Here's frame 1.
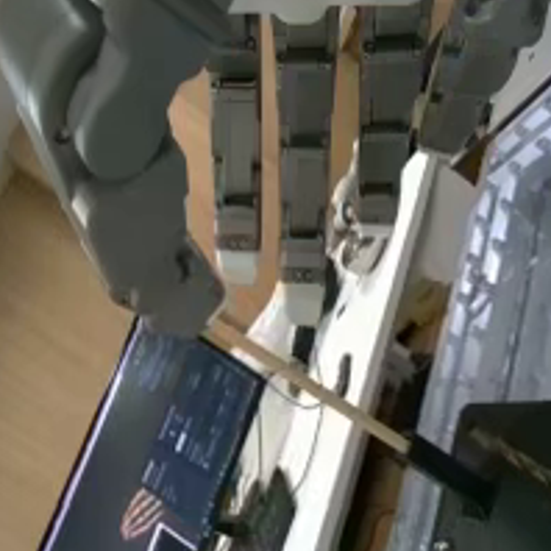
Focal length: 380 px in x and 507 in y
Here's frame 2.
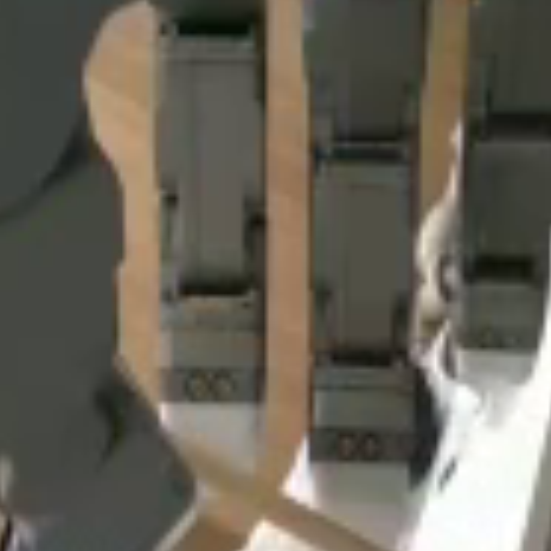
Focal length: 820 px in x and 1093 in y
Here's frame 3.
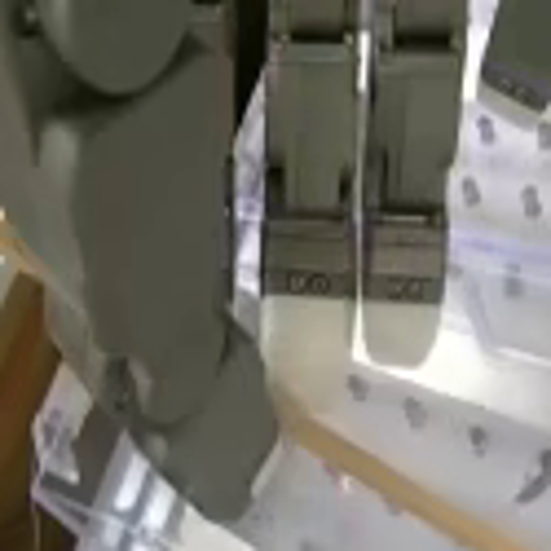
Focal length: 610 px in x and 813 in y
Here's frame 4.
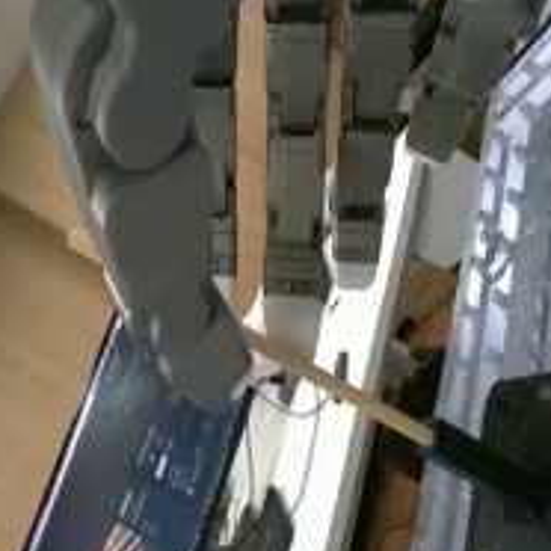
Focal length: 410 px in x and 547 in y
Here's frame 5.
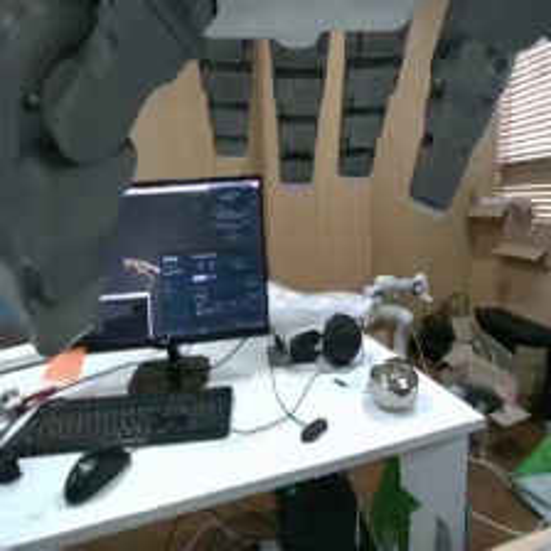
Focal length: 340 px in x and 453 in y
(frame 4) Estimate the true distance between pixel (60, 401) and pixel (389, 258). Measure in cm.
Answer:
~240 cm
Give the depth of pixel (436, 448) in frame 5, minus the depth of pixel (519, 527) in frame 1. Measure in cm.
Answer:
55 cm
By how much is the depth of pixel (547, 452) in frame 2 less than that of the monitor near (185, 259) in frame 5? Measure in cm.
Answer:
33 cm
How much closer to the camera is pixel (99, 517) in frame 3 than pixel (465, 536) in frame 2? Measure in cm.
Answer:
43 cm
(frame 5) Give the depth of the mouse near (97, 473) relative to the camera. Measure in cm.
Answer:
~56 cm
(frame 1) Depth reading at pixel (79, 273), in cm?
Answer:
~257 cm
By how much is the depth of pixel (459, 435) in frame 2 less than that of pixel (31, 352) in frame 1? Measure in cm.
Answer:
165 cm
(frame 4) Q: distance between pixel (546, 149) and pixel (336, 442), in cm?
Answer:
~40 cm
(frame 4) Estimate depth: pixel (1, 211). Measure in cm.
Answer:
~251 cm
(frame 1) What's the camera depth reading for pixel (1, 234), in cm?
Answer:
~251 cm
